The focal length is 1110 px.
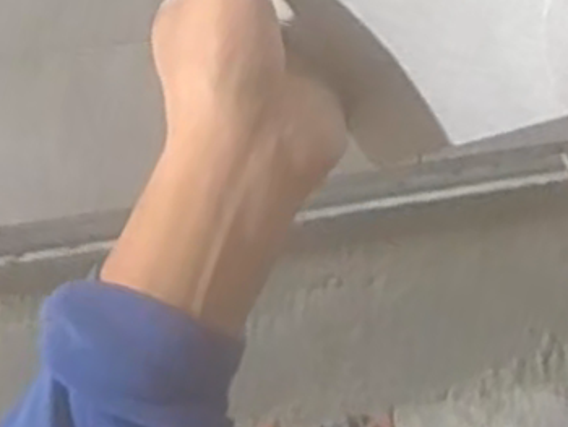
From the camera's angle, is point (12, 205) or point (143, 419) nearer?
point (143, 419)

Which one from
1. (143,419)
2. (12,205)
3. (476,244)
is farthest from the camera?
(476,244)

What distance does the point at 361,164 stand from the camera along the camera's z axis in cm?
80.8

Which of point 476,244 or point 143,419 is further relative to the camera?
point 476,244

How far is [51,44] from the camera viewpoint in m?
0.643

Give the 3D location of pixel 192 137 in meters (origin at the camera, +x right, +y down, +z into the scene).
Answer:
(-0.031, -0.026, 0.378)

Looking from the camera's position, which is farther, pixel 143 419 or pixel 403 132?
pixel 403 132

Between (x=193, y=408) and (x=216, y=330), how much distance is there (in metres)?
0.027

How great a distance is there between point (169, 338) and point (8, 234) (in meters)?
0.428

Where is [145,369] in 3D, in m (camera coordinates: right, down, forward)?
(-0.046, 0.052, 0.372)

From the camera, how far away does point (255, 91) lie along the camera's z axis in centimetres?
37.9

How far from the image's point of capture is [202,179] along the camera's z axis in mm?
376

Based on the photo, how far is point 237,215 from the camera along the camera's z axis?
37.9 centimetres

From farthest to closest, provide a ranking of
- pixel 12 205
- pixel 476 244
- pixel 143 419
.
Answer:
pixel 476 244, pixel 12 205, pixel 143 419

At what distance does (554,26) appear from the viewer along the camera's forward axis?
1.167ft

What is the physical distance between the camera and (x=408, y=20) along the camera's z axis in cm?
40.1

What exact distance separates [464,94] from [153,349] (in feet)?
0.476

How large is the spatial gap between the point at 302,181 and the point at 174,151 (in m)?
0.046

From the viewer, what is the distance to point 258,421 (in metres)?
1.085

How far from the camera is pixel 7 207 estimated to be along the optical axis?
75.4 centimetres

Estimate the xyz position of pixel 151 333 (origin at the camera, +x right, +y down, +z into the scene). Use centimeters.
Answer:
(-4.4, 4.0, 37.4)

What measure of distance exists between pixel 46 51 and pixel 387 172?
276 millimetres

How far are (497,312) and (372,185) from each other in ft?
0.878
